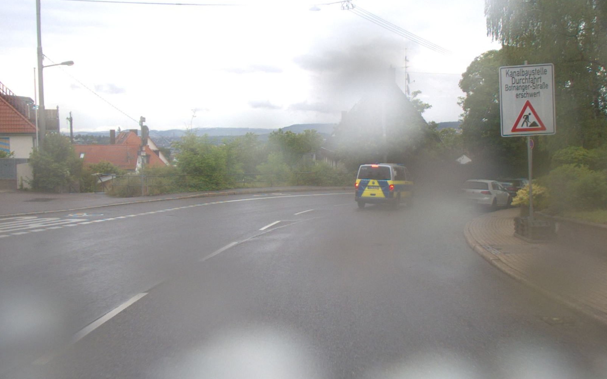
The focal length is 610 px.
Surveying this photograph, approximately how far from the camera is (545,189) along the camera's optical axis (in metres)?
21.8

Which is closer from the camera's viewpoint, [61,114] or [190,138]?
[190,138]

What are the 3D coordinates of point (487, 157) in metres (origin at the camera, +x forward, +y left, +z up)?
(61.52, -18.54, 3.05)

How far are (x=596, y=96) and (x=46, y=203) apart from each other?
94.1 feet

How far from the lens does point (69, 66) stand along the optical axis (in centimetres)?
3171

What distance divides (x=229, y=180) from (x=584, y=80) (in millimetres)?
19739

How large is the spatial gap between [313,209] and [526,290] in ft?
58.7

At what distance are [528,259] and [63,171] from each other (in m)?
26.3

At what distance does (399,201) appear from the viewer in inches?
1064

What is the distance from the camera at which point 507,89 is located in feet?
47.6

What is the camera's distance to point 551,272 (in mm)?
9751

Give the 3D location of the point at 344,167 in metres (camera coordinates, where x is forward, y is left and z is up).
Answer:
(52.67, -3.51, 1.84)

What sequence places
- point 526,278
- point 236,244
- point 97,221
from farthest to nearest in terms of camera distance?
point 97,221, point 236,244, point 526,278

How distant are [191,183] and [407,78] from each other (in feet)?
96.0

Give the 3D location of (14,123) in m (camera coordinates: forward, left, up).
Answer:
(51.23, 24.11, 5.26)

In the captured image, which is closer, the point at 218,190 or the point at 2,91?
the point at 218,190

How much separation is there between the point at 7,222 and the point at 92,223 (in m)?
2.41

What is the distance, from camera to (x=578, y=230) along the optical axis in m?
12.4

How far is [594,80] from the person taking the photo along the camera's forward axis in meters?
30.6

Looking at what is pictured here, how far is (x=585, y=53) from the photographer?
2978 cm

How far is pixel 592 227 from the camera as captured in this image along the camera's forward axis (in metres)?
11.6

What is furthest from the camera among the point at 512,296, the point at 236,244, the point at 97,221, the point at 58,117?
the point at 58,117

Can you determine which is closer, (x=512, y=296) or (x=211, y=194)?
(x=512, y=296)
